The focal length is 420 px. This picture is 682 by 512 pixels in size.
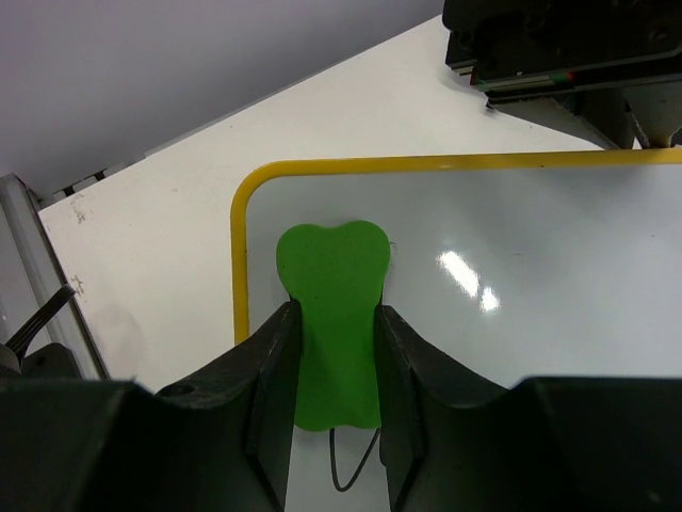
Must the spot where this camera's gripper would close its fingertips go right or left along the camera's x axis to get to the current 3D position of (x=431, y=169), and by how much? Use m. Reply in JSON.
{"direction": "right", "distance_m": 0.037}

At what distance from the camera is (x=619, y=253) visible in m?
0.154

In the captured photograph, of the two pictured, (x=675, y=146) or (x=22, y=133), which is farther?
(x=22, y=133)

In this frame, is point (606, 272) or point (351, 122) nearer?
point (606, 272)

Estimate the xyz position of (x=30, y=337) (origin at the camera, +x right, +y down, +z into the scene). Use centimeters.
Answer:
(-16.0, 4.3, 21.5)

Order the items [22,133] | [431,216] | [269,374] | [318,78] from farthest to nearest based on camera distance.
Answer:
[318,78] → [22,133] → [431,216] → [269,374]

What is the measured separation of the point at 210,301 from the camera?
29.5 centimetres

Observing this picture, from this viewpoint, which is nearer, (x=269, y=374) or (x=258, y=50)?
(x=269, y=374)

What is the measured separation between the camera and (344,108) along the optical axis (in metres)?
0.406

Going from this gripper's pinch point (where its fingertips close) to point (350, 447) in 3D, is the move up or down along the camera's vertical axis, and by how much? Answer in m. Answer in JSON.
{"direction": "down", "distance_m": 0.061}

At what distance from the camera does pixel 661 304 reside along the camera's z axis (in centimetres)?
15.5

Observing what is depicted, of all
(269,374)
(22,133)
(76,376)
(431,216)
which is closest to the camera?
(269,374)

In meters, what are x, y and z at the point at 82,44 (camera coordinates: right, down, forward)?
(-0.211, -0.173, 0.342)

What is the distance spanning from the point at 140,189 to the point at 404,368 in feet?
1.103

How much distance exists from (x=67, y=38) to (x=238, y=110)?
15.0cm

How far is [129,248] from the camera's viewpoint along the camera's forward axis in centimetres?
32.3

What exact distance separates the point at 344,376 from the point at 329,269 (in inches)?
1.40

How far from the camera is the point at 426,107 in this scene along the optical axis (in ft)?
1.316

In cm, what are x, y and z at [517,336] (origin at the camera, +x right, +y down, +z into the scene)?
(6.7, 3.1, 15.7)

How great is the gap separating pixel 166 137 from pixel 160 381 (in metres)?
0.277

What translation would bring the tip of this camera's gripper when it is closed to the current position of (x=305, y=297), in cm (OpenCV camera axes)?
(-0.8, -0.5, -0.8)

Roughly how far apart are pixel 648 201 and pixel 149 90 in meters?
0.410

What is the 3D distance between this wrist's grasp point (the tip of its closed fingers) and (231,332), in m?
0.153

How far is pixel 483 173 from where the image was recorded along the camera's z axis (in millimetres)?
153

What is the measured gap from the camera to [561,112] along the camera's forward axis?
135 mm

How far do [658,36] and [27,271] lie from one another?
38.4 centimetres

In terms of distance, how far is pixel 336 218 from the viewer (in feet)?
0.514
